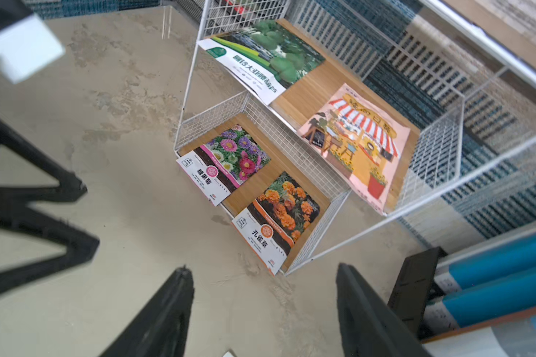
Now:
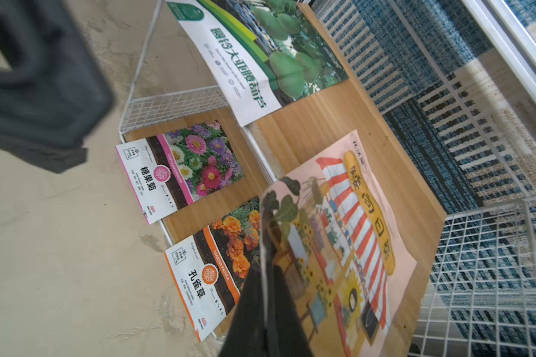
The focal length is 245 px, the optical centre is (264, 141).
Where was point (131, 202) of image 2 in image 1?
[197, 196]
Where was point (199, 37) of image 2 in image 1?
[229, 63]
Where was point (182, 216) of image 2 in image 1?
[235, 197]
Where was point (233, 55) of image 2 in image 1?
[249, 68]
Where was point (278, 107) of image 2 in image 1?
[284, 90]
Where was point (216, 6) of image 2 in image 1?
[230, 42]
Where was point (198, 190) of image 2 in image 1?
[240, 176]
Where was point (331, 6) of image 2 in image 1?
[301, 10]
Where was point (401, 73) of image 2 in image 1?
[368, 43]
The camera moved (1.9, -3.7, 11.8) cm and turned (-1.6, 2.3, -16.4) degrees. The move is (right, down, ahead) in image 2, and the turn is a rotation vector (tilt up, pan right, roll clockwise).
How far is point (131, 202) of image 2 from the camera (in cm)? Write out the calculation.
Match in image 1: (197, 196)
Lens distortion: small
Without the rotation = (197, 196) rotated by (1.6, -2.3, 16.4) degrees = (175, 167)
Parallax in x = 175 − 131 = 44 px
Pixels from centre = 175 − 264 = -89 px
Depth = (focal length × move right − pixels from centre × move ahead) / parallax = (245 × 1.9 − (-89) × 11.8) / 44 = (465.5 − (-1050.2)) / 44 = 1515.7 / 44 = 34.4 cm
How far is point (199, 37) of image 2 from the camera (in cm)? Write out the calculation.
Match in image 1: (229, 63)
Lens distortion: small, but non-square pixels can throw off triangulation
Depth by eye ≈ 17.3 cm
